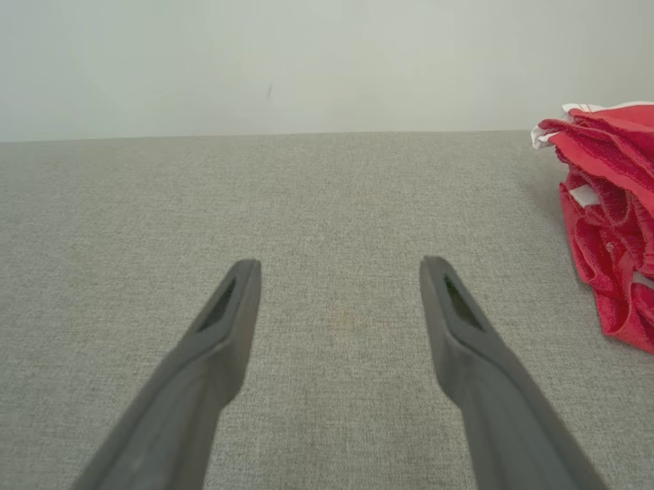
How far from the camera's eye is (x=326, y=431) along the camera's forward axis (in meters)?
0.189

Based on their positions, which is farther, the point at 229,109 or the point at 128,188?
the point at 229,109

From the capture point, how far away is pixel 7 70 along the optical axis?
628 mm

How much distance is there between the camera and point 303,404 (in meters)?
0.199

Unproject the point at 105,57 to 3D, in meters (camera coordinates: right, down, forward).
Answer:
(-0.296, -0.251, 0.609)

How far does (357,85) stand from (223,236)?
38.6 centimetres

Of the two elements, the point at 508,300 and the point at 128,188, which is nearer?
the point at 508,300

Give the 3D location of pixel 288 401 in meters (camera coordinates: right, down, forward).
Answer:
(-0.018, 0.072, 0.200)

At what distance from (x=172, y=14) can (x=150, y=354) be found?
1.649ft

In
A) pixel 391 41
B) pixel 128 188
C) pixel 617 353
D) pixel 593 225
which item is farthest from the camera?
pixel 391 41

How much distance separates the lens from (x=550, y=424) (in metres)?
0.068

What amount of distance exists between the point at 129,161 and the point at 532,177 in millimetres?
352

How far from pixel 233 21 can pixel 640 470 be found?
1.984 ft

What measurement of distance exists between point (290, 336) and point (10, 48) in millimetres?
641

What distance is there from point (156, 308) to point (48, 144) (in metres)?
0.320

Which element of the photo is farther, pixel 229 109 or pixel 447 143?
pixel 229 109

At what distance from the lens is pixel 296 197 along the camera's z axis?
33.3 cm

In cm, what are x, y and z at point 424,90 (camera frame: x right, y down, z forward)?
(13.2, -21.0, 59.4)

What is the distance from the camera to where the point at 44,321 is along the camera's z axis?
0.246 metres

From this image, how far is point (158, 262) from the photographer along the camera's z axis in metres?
0.278

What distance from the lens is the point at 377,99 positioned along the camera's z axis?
60.6cm

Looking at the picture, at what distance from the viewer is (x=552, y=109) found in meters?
0.589

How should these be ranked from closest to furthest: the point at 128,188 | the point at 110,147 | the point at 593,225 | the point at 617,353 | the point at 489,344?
the point at 489,344 → the point at 617,353 → the point at 593,225 → the point at 128,188 → the point at 110,147
